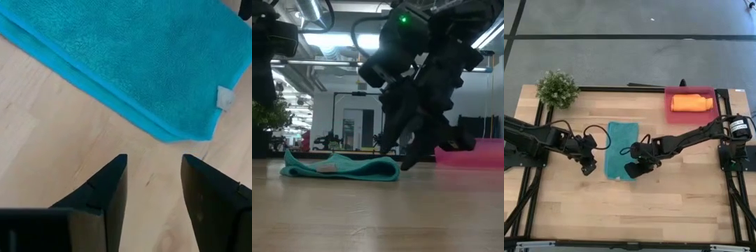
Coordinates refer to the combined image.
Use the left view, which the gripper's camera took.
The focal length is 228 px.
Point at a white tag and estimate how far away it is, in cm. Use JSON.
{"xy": [225, 98], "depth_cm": 23.1}
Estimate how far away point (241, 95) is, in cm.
23.9
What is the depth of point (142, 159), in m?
0.205
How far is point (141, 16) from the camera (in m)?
0.211
